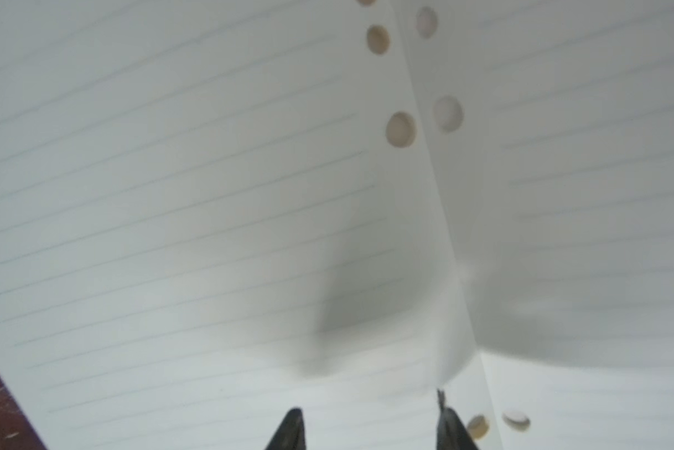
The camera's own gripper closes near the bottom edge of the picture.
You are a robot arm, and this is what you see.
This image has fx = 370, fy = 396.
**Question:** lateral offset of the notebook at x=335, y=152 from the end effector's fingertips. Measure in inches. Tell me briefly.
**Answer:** Looks like 0.4 inches to the left.

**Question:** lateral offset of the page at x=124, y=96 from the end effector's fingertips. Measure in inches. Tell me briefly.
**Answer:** Looks like 2.4 inches to the left.

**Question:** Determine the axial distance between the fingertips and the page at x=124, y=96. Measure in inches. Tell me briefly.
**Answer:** 1.2 inches along the approach axis.

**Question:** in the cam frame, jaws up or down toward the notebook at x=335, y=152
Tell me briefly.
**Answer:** Up, as the camera sees it.

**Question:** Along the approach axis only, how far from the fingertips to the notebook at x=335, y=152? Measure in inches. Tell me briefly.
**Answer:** Something like 1.0 inches.

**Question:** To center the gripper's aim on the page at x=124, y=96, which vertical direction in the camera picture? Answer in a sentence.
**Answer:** Head up to aim at the page at x=124, y=96.

